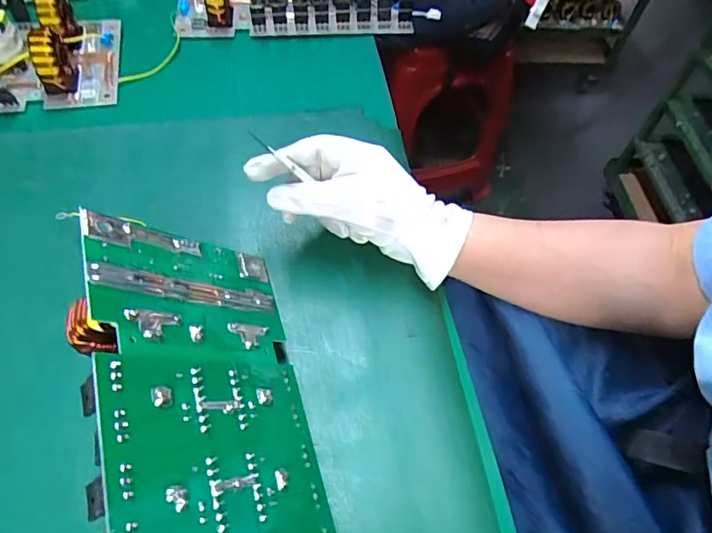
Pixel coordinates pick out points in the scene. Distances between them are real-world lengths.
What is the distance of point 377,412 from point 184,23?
1.541 feet

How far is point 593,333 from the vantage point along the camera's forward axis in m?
0.41

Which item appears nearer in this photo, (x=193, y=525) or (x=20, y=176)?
(x=193, y=525)

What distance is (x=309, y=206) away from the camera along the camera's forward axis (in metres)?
0.34

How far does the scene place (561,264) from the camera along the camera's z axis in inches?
14.97

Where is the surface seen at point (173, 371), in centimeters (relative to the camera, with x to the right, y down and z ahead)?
(-9.2, 5.3, 25.5)

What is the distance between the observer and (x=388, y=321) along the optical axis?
368mm

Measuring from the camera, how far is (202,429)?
0.25 m

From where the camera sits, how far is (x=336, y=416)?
1.085ft

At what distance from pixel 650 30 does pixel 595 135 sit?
0.34 meters

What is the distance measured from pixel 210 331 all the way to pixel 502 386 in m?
0.25

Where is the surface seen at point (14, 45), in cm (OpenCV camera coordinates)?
(-31.4, -20.4, 46.8)

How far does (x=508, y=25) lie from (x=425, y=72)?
18.3 centimetres

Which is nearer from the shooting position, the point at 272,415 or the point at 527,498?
the point at 272,415

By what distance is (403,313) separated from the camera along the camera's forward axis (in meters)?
0.37

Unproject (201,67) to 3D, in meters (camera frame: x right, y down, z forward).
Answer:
(-0.160, -0.207, 0.527)

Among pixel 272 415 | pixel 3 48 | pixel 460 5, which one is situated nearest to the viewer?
pixel 272 415

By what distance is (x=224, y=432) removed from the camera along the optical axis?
25.9 centimetres

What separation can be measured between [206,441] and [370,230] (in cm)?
17.1

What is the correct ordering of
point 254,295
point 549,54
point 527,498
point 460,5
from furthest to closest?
point 549,54 > point 460,5 > point 527,498 > point 254,295

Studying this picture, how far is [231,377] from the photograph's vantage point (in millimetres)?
283

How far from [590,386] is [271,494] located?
10.86 inches
